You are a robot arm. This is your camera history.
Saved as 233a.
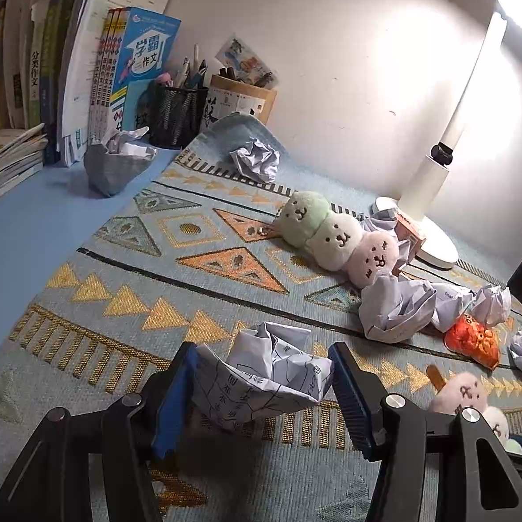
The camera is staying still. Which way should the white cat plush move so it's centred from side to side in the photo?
Left
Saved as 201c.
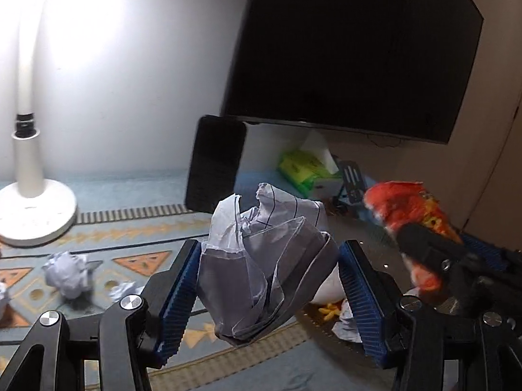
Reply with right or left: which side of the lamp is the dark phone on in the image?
Right
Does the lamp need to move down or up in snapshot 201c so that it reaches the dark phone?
Up
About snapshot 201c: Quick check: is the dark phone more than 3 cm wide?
Yes
